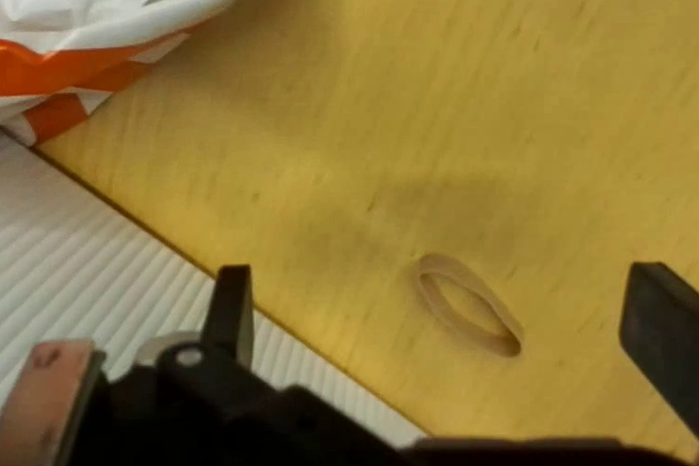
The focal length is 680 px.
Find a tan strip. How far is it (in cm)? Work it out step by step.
Pixel: (438, 265)
Endpoints: (420, 259), (516, 355)
Apparent size = √((516 - 420)² + (355 - 259)²) = 136 px
Real size ≈ 6.1 cm
Depth = focal length · real size / apparent size = 680 · 6.1 / 136 = 30.5 cm
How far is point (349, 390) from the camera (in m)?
0.31
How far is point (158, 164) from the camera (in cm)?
29.8
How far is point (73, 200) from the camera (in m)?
0.29
